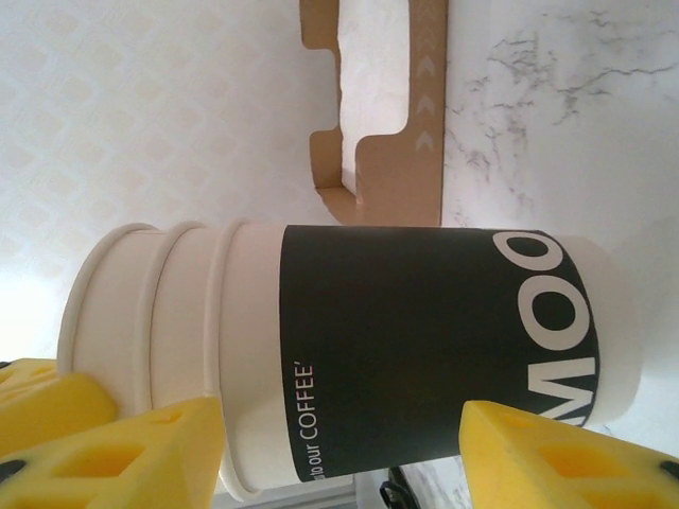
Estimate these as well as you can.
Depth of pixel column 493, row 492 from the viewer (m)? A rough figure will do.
Roughly 0.07 m.
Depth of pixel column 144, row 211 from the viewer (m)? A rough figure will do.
Roughly 0.51 m.
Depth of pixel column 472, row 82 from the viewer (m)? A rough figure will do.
Roughly 0.22 m.
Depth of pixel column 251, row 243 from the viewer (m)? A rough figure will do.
Roughly 0.11 m.
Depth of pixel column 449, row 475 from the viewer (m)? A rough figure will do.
Roughly 0.31 m.
